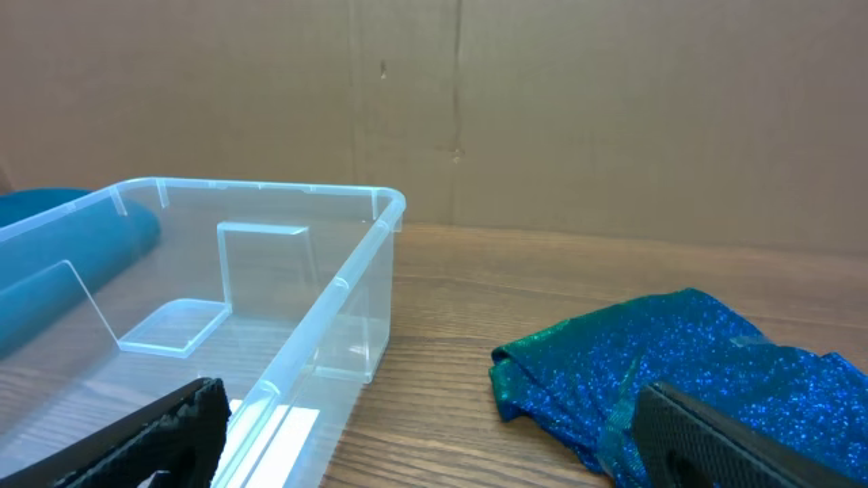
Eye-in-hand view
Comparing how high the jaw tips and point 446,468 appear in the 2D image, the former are higher.
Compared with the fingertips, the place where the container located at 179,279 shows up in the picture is higher.
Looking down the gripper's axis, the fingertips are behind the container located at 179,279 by 319 mm.
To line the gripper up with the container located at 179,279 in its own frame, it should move 259 mm to the left and 151 mm down.
